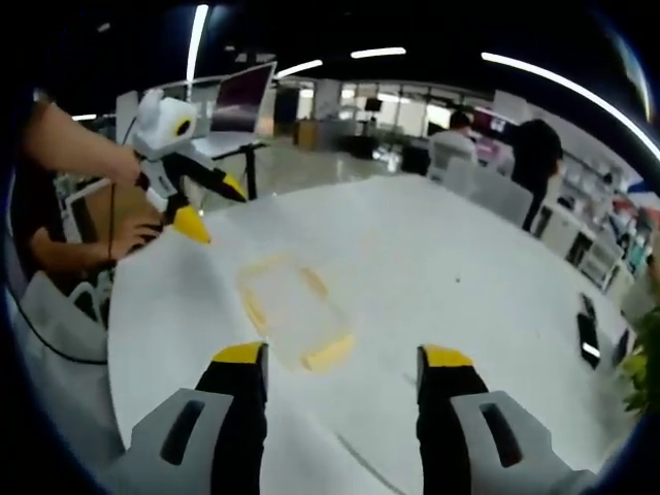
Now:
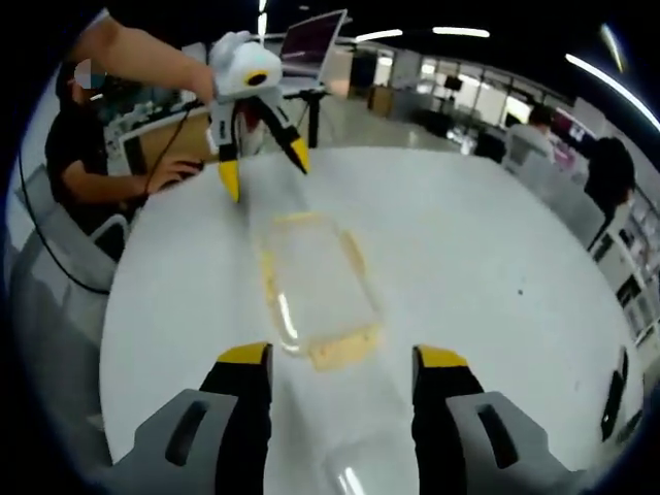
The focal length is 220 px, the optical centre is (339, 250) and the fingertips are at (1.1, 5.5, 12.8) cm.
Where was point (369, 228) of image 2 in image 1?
[324, 259]
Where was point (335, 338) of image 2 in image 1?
[317, 350]
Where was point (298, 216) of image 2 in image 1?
[260, 261]
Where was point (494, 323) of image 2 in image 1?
[447, 311]
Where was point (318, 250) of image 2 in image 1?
[285, 285]
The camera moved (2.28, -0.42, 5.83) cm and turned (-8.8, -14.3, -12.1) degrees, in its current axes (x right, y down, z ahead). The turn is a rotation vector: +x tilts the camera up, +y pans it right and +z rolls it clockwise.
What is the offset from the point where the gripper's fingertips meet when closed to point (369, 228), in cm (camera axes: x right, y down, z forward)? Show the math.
In image 1: (324, 259)
Lens distortion: too large to triangulate
Estimated depth ≈ 30.8 cm
Right of the camera ≈ 4.3 cm
Down from the camera ≈ -3.2 cm
From the fingertips = (right, down, depth) - fingertips = (4.3, -3.2, 30.8) - (1.1, 5.5, 12.8) = (3.2, -8.7, 18.0) cm
If I closed now, would that point be between the fingertips? no
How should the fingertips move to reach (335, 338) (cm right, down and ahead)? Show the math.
In image 1: (317, 350)
Lens distortion: too large to triangulate
Estimated depth ≈ 19.3 cm
Right of the camera ≈ -0.3 cm
Down from the camera ≈ 8.2 cm
From the fingertips = (right, down, depth) - fingertips = (-0.3, 8.2, 19.3) - (1.1, 5.5, 12.8) = (-1.4, 2.7, 6.5) cm
If I closed now, would that point be between the fingertips? no
